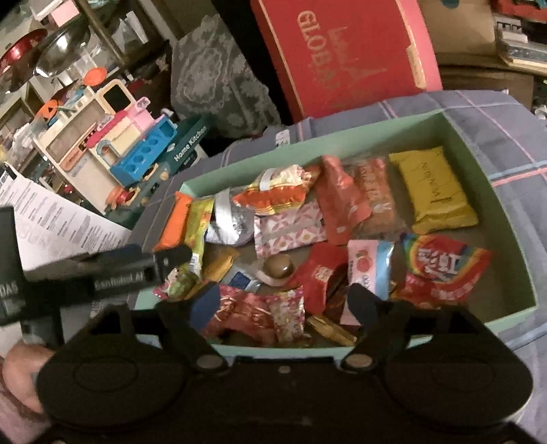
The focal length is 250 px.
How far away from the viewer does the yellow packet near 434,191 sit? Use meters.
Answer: About 0.223 m
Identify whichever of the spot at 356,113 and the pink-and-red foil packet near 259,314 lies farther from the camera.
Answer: The spot at 356,113
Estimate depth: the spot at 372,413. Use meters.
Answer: About 0.038 m
